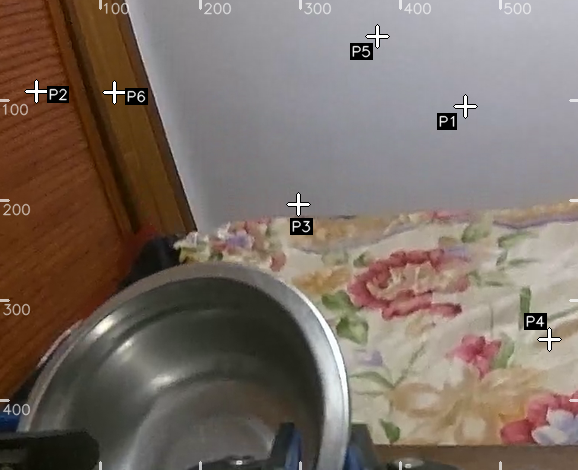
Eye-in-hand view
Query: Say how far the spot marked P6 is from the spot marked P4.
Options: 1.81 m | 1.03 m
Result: 1.81 m
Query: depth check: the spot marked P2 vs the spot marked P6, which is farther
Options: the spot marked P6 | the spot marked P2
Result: the spot marked P6
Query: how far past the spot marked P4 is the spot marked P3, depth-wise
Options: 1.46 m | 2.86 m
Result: 1.46 m
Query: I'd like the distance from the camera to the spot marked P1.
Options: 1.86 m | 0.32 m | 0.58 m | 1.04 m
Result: 1.86 m
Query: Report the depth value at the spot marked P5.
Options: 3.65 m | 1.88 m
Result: 1.88 m
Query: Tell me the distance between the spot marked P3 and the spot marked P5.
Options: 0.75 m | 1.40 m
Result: 0.75 m
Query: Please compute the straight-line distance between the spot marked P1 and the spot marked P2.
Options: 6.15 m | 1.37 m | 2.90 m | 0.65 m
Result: 1.37 m
